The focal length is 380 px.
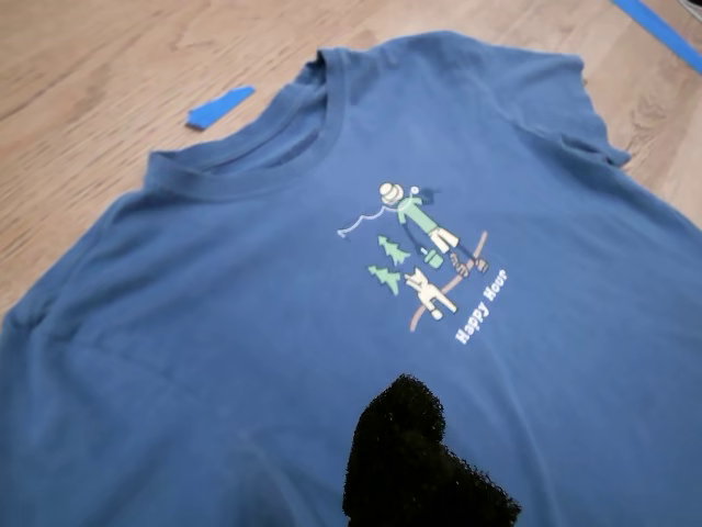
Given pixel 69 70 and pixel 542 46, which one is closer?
pixel 69 70

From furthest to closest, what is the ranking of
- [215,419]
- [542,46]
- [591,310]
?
[542,46], [591,310], [215,419]

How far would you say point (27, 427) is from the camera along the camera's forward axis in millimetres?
205

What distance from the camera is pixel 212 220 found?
0.27 metres

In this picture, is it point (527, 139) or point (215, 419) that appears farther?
point (527, 139)

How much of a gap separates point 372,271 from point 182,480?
0.17m

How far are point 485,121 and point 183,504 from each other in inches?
14.87

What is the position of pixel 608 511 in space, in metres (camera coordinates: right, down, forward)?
(0.172, 0.166, 0.252)

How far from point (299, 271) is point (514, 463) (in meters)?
0.19

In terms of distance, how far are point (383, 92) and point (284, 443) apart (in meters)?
0.30

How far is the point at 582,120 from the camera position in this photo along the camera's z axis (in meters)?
0.39

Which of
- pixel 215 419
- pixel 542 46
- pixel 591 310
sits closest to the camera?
pixel 215 419

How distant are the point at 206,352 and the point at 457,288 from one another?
0.19 metres

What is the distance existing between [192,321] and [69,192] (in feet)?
0.42

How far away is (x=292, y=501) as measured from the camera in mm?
216

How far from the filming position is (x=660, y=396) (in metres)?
0.29

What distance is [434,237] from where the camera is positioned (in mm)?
307

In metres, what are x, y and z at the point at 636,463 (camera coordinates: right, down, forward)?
(0.203, 0.143, 0.269)

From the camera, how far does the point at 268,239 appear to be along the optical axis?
0.28 meters

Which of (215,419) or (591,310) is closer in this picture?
(215,419)

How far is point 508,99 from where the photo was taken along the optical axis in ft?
1.26

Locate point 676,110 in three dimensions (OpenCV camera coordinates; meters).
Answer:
(0.380, -0.174, 0.441)

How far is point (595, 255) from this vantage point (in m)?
0.34
